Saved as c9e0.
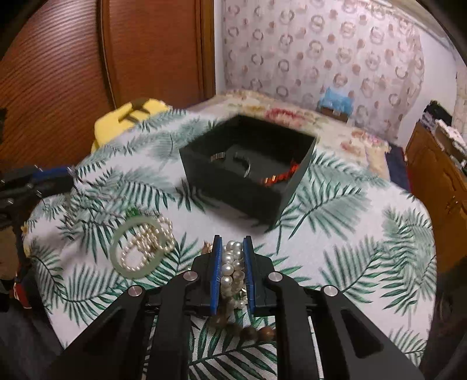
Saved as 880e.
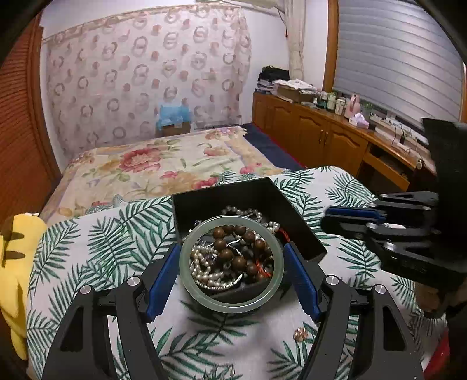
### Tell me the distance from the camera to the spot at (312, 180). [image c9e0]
~24 cm

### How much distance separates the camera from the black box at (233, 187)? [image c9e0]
~18 cm

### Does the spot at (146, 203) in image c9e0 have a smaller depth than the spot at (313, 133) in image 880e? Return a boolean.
true

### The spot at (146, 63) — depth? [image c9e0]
~71 cm

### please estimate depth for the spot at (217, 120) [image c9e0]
~37 cm

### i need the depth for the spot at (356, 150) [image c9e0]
~83 cm

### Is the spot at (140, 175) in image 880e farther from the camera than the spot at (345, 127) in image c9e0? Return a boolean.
false

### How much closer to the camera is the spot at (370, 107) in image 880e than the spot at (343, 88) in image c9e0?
30 cm

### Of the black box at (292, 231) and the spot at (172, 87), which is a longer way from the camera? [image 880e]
the spot at (172, 87)

